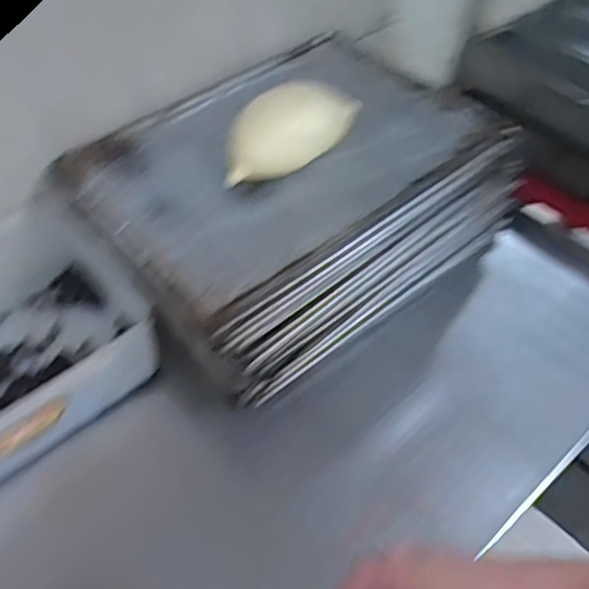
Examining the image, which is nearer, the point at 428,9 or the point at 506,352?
the point at 506,352

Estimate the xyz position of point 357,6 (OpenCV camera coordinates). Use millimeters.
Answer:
(107, -491, 1050)

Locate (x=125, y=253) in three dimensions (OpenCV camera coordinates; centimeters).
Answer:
(-18.0, -4.3, 65.2)

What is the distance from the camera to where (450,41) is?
1.165m

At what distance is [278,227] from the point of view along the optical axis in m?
0.673

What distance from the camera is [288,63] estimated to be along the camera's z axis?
86.8 cm

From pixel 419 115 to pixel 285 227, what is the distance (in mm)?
260

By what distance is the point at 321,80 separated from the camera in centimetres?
83.7

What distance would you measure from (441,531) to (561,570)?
0.857 ft

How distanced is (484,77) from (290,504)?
3.089 feet

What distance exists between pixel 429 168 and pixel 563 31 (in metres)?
0.773

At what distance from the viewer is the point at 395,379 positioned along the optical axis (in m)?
0.712

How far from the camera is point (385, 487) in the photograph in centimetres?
67.0

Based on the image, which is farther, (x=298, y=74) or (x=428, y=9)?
(x=428, y=9)

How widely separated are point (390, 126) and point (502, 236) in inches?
8.95

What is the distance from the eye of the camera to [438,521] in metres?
0.652

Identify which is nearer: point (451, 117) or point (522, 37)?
point (451, 117)

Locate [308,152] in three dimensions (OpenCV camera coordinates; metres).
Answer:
(0.017, -0.168, 0.728)

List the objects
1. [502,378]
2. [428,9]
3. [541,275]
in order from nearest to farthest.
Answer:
[502,378], [541,275], [428,9]

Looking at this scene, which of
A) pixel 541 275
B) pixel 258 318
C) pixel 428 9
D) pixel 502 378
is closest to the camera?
pixel 258 318

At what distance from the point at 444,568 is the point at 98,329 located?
0.514 metres

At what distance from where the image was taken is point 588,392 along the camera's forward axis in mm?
706

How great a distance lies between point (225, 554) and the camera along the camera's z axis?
2.074 ft
